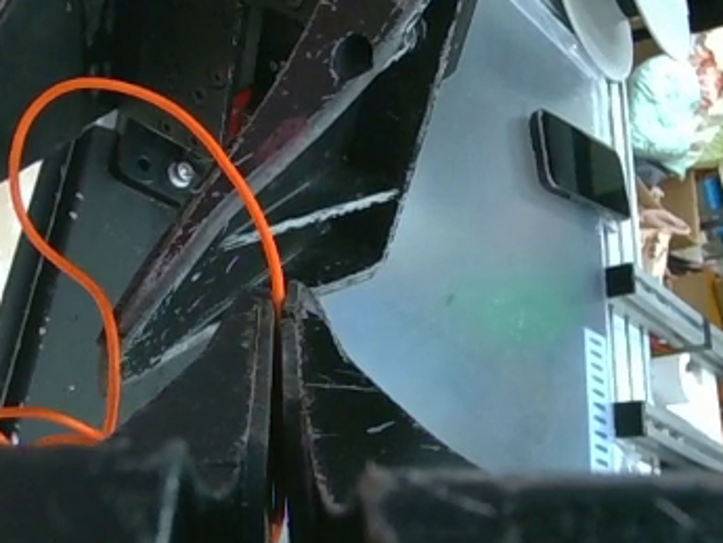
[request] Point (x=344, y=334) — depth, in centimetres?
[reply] About 48.1 cm
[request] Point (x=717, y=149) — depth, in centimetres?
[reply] About 278.0 cm
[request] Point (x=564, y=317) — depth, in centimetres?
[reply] About 69.0 cm
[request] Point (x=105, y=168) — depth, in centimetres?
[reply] About 37.7 cm
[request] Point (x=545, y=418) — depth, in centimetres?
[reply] About 63.5 cm
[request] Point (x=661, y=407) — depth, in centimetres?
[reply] About 75.2 cm
